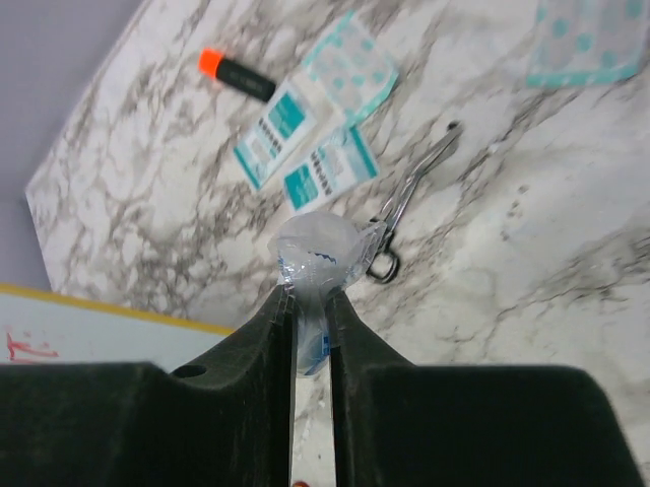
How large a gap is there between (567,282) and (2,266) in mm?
860

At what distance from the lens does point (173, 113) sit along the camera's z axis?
48.8cm

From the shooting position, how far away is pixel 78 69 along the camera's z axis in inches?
22.41

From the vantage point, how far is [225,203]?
0.446m

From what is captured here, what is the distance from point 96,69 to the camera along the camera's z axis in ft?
1.900

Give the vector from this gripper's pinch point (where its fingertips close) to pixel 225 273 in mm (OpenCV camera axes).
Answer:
(-110, 11, 303)

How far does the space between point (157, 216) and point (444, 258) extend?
14.78 inches

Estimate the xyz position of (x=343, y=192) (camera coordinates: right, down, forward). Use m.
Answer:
(0.014, -0.049, 0.362)

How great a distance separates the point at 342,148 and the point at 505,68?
0.466 feet

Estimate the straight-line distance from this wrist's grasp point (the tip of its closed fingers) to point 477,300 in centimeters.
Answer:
19.7

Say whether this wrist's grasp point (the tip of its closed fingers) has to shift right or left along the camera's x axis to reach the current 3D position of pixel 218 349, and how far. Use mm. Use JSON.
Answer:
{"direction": "left", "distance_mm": 19}

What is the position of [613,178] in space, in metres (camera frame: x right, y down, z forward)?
(0.184, -0.044, 0.253)

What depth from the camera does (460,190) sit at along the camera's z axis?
0.306m

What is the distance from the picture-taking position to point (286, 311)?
11.7 cm

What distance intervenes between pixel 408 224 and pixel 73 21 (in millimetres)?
508

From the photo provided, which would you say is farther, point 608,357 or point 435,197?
point 435,197

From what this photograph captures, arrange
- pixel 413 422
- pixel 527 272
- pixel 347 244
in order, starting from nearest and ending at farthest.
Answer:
pixel 413 422
pixel 347 244
pixel 527 272

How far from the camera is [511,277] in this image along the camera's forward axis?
0.949 feet

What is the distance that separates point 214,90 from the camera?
0.446 meters

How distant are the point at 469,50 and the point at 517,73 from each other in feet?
0.134

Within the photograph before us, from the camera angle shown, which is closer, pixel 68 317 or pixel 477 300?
pixel 477 300

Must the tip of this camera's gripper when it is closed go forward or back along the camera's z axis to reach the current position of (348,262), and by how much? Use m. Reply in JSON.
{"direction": "back", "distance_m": 0.019}

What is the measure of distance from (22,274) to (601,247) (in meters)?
0.869

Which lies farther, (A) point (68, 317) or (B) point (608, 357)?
(A) point (68, 317)

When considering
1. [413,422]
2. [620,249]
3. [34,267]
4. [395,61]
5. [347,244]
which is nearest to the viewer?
[413,422]

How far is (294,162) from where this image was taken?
388 millimetres

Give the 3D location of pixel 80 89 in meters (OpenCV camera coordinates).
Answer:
(-0.378, -0.240, 0.601)
